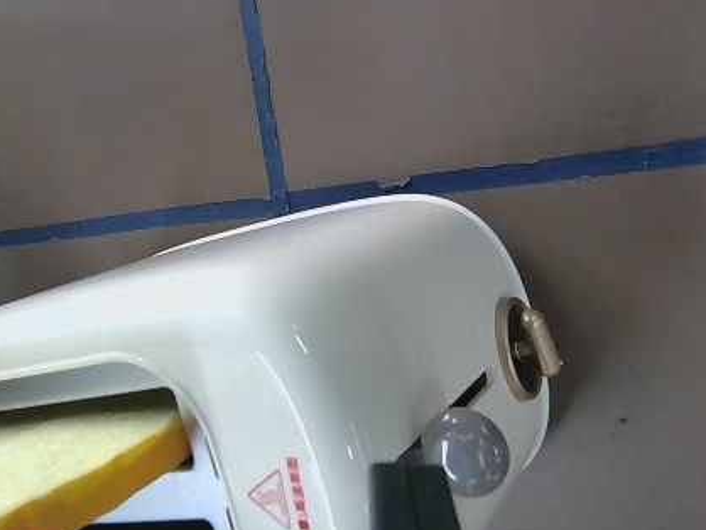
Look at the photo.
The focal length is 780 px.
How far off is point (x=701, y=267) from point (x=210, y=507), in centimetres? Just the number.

20.3

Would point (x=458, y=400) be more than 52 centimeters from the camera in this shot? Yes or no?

No

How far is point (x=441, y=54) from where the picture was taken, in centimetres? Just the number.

33.2

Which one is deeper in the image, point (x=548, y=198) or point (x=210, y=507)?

point (x=548, y=198)

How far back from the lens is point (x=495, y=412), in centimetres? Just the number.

27.8

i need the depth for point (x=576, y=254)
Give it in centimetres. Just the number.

32.5

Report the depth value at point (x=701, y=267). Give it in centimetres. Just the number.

30.4

